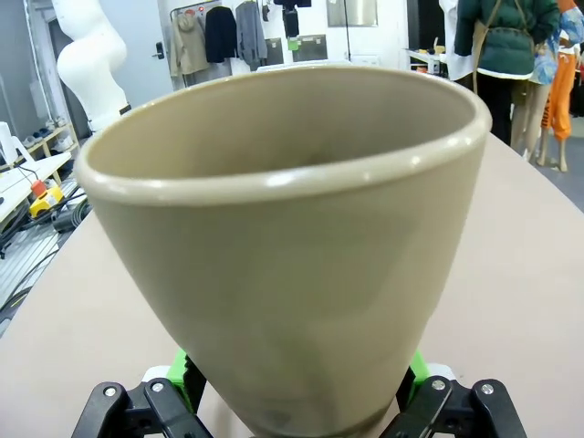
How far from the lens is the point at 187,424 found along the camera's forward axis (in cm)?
7.4

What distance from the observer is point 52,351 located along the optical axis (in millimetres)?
199

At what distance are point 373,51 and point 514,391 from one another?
3871 millimetres

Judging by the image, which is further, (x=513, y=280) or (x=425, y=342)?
(x=513, y=280)

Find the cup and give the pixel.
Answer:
(292, 228)

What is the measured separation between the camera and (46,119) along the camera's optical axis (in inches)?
101.30

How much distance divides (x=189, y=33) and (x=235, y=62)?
630mm

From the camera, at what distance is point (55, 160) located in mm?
919

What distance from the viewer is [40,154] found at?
7.507 feet

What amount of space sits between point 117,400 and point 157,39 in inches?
152.22

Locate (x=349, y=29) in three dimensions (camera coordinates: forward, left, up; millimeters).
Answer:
(3128, -602, 2215)

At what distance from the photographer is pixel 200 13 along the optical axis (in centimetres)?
294.5

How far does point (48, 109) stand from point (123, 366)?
361.1 centimetres

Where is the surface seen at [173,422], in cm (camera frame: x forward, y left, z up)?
(7.4, 3.2, -5.1)

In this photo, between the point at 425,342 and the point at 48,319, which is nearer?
the point at 425,342

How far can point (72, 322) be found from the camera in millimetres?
225

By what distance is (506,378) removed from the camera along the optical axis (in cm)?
15.3

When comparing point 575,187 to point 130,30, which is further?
point 130,30
